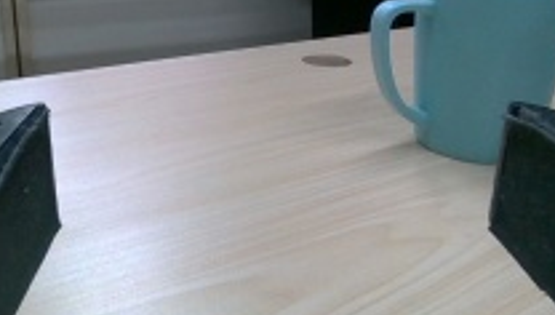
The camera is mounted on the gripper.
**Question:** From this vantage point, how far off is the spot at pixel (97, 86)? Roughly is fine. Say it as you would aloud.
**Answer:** four hundred sixty-five millimetres

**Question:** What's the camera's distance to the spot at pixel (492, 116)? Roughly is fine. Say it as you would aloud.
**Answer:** three hundred thirty-six millimetres

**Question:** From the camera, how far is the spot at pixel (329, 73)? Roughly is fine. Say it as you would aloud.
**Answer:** five hundred twenty-six millimetres

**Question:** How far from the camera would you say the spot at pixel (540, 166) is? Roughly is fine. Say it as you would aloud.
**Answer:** ninety-one millimetres

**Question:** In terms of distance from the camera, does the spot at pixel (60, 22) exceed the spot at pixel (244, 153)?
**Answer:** yes

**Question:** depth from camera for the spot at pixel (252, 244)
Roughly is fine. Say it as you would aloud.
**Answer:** two hundred fifty-seven millimetres

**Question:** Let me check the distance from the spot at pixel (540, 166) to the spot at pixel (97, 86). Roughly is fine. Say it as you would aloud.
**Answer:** four hundred twenty-three millimetres

